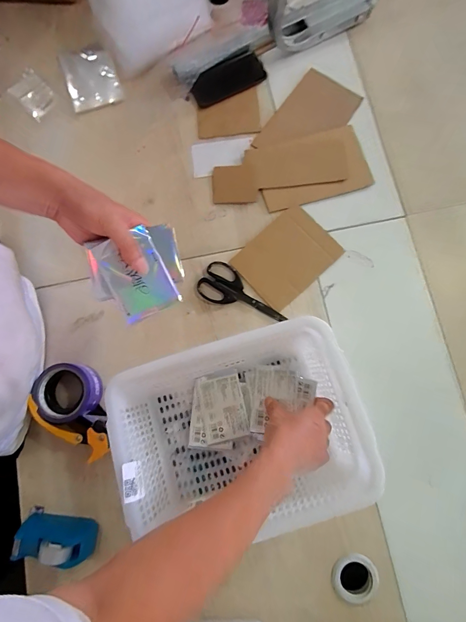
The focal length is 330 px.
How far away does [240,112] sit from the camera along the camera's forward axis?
0.693 metres

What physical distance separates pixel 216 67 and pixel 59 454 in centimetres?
82.8

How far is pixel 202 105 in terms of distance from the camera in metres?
0.706

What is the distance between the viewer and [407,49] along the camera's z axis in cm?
75.1

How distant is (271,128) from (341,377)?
526mm

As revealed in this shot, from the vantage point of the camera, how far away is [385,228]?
64.7 centimetres

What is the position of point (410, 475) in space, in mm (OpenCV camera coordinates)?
(299, 277, 551)

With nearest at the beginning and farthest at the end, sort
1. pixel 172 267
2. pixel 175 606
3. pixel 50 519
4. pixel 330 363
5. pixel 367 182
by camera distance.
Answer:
pixel 175 606, pixel 172 267, pixel 330 363, pixel 50 519, pixel 367 182

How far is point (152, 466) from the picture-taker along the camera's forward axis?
1.684 ft

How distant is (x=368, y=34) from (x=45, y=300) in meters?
0.936

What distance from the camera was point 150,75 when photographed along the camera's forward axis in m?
0.703

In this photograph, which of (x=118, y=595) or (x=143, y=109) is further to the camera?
(x=143, y=109)

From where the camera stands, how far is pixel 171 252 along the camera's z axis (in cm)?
42.6

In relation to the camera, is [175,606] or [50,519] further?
[50,519]

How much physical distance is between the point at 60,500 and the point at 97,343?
0.900 feet

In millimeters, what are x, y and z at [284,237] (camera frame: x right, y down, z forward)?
(102, -147, 651)

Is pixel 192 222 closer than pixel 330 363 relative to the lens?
No

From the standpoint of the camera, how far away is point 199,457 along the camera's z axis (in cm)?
54.4

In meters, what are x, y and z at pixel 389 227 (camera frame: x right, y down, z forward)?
(0.309, -0.164, 0.647)

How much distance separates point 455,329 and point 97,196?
2.071 ft

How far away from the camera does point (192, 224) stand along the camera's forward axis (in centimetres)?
65.4

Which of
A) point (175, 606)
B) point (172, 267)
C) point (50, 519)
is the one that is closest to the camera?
point (175, 606)
